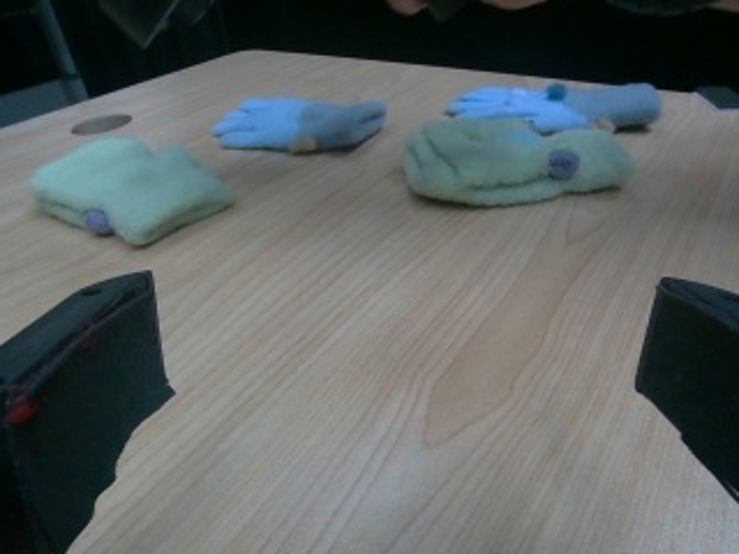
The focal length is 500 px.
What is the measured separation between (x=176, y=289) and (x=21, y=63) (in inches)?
64.85

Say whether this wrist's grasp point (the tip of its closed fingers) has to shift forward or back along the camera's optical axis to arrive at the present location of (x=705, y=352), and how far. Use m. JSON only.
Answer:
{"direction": "back", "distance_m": 0.036}

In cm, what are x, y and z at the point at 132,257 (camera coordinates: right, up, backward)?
(-11.7, 1.0, -24.4)

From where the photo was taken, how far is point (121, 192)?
0.863 ft

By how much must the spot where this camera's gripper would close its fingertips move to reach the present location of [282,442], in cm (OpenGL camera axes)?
(-3.3, -4.3, -4.0)

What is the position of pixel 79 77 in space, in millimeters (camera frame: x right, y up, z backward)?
(-894, 616, -1507)

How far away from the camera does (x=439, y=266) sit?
222 mm

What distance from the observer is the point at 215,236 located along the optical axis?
255 millimetres

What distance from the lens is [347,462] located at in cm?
14.6

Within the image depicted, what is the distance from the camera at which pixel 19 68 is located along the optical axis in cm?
142.5

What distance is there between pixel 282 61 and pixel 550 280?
45.0cm

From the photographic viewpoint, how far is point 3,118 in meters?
1.411

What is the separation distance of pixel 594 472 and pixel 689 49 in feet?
1.352

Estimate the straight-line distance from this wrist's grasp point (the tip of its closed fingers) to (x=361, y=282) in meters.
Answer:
0.103

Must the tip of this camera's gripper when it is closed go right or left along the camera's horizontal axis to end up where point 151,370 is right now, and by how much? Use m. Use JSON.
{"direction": "left", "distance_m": 0.045}

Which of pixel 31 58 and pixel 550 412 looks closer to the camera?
pixel 550 412

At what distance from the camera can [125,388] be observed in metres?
0.081

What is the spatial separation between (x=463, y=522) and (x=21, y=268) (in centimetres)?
23.6

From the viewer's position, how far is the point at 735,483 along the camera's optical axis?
0.073 m

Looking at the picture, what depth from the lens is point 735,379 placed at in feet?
0.238

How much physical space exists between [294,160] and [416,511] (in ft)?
0.804

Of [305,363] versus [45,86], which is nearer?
[305,363]

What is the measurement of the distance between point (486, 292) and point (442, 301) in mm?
19

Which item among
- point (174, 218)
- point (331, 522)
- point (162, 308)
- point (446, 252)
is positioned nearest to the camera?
point (331, 522)

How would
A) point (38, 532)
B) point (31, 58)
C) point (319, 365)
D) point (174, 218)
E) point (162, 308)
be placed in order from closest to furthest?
1. point (38, 532)
2. point (319, 365)
3. point (162, 308)
4. point (174, 218)
5. point (31, 58)

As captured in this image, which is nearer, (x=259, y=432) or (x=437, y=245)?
(x=259, y=432)

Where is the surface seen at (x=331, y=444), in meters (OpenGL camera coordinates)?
(-0.012, -0.051, -0.151)
